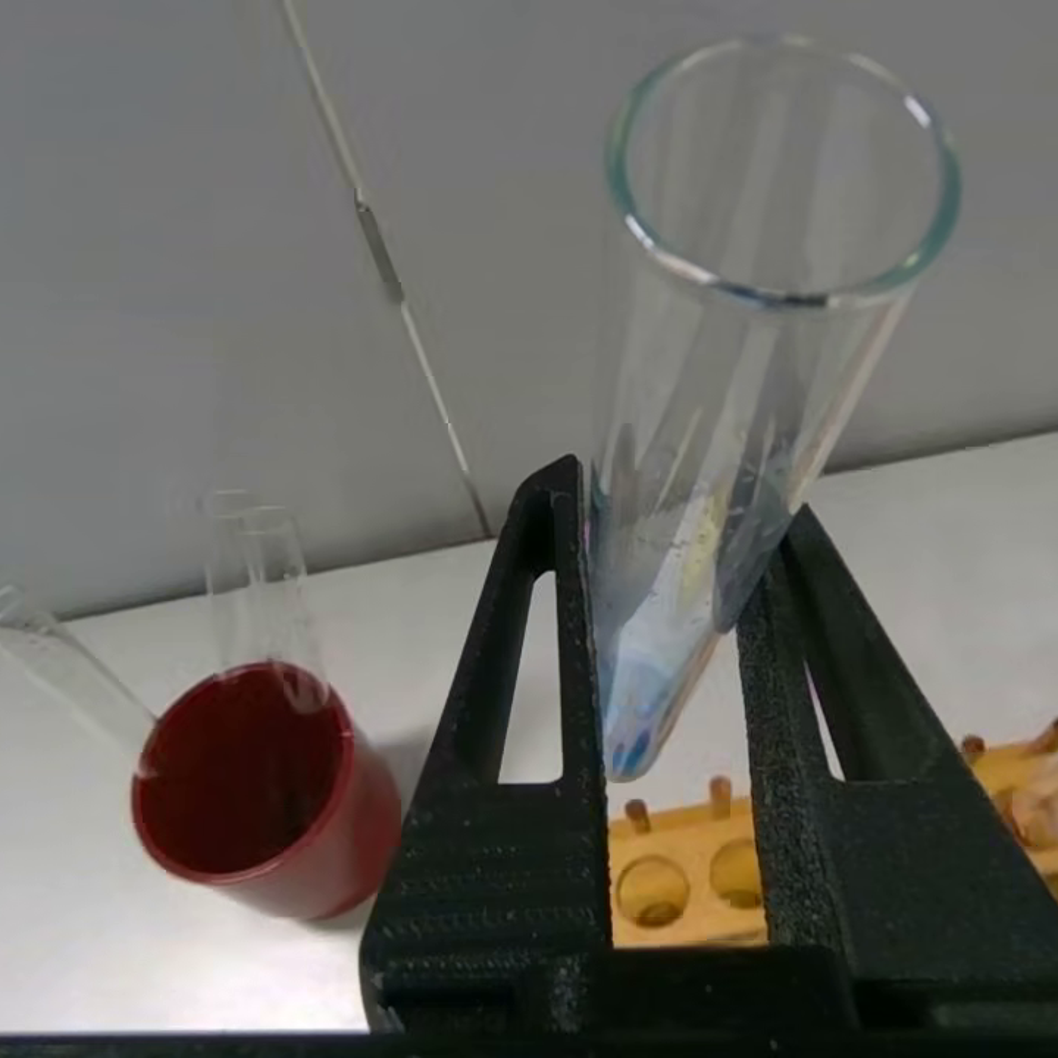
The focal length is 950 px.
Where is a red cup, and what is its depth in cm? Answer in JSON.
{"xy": [266, 803], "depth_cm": 39.9}
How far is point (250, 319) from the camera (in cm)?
36.5
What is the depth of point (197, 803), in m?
0.369
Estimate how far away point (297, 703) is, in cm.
37.1
